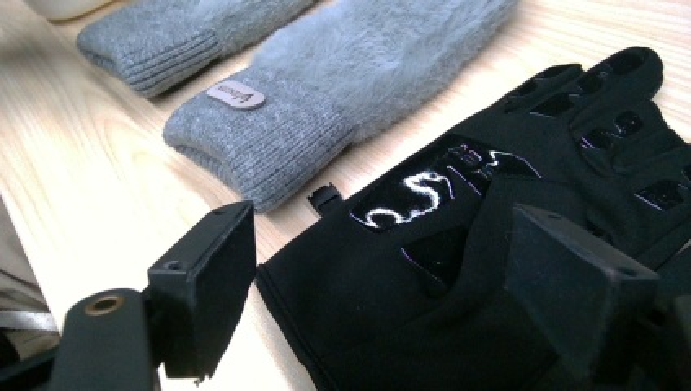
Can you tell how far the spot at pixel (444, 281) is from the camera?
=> 12.6 cm
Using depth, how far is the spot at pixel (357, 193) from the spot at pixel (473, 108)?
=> 8.3 cm
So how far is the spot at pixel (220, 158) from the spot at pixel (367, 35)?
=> 9.7 cm
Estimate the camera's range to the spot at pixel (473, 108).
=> 18.8 cm
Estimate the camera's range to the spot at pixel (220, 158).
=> 15.1 cm
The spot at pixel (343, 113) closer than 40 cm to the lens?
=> yes
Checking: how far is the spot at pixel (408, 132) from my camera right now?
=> 18.4 cm
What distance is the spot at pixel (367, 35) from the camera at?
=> 18.0 cm
